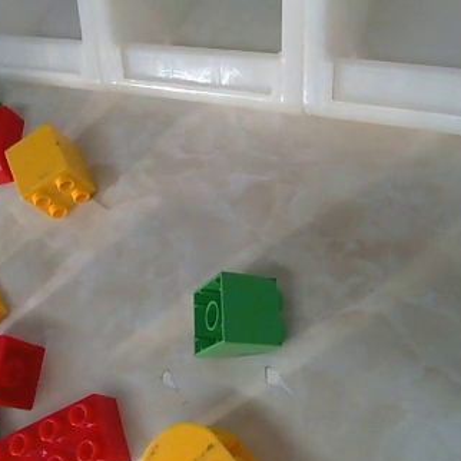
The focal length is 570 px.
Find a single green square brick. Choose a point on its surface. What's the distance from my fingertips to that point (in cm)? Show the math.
Where the fingertips would meet: at (234, 400), depth ≈ 9.3 cm
Single green square brick: at (238, 314), depth ≈ 24.3 cm
Ahead = object depth - fingertip depth = 24.3 - 9.3 = 15.0 cm
Right of the fingertips ≈ 0.3 cm
Down from the fingertips ≈ 1.9 cm
Distance = sqrt(ahead^2 + right^2 + down^2) = sqrt(15.0^2 + 0.3^2 + 1.9^2) = 15.1 cm
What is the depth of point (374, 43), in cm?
31.1
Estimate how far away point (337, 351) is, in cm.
24.9
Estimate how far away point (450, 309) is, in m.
0.241
